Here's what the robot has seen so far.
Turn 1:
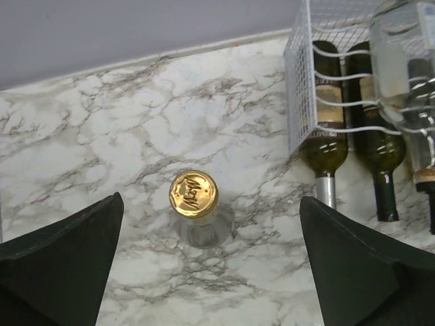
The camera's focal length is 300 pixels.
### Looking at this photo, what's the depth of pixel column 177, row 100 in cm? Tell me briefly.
Pixel column 177, row 100 sits about 53.8 cm away.

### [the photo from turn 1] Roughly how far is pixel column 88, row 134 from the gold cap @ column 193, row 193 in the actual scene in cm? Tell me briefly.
Just about 41.1 cm.

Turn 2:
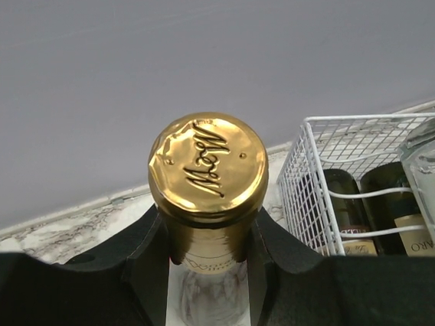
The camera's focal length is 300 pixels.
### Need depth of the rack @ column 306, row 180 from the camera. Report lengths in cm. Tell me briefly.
Its depth is about 29.9 cm.

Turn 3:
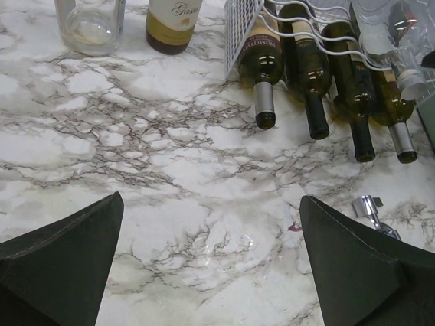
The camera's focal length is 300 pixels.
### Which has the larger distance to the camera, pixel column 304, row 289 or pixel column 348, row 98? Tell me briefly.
Probably pixel column 348, row 98.

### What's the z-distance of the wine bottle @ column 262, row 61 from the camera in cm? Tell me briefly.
45.8 cm.

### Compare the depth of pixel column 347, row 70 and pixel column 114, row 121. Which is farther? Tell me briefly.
That would be pixel column 347, row 70.

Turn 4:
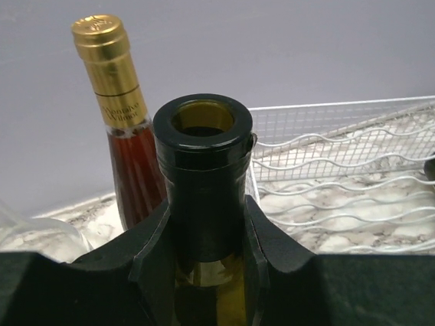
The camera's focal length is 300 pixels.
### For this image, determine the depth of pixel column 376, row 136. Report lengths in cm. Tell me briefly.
Roughly 54.5 cm.

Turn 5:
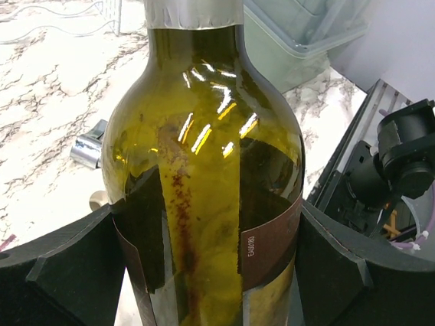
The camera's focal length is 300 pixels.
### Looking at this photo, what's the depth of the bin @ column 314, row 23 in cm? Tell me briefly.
Around 35.6 cm.

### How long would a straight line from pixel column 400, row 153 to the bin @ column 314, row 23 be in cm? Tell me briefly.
Around 18.1 cm, point to point.

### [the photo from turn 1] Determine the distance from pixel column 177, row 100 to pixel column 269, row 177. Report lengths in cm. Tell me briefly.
About 21.4 cm apart.

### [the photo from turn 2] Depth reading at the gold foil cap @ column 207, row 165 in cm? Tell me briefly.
Somewhere near 9.1 cm.

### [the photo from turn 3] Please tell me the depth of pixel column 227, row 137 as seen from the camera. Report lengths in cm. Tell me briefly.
Approximately 45.4 cm.

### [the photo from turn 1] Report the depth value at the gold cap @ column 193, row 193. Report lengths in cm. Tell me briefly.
Estimated at 17.1 cm.

